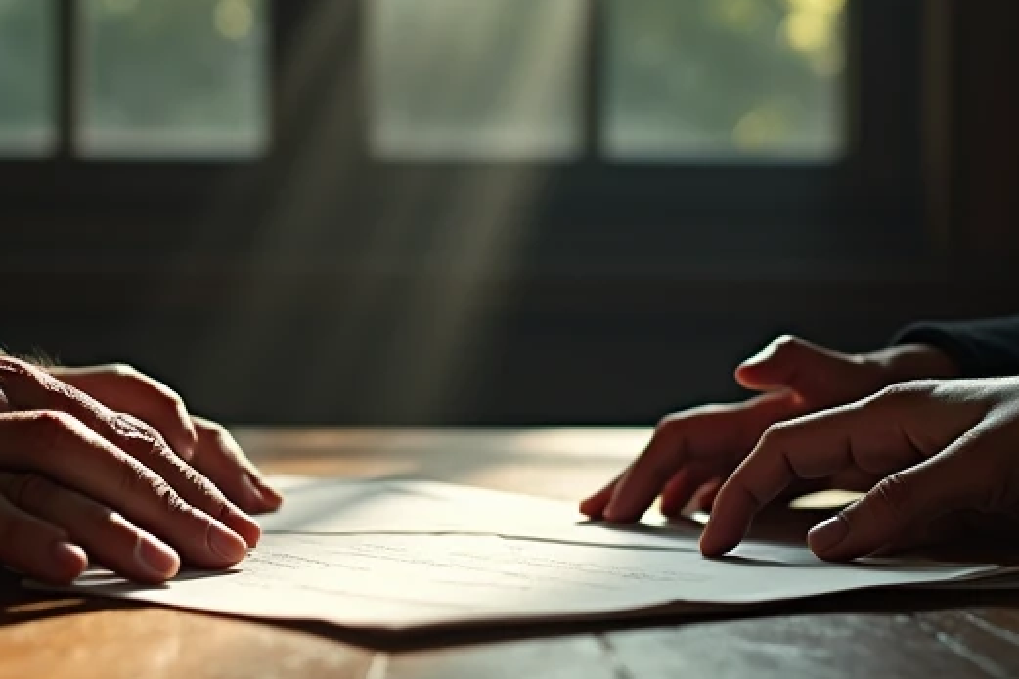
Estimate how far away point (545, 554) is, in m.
0.660
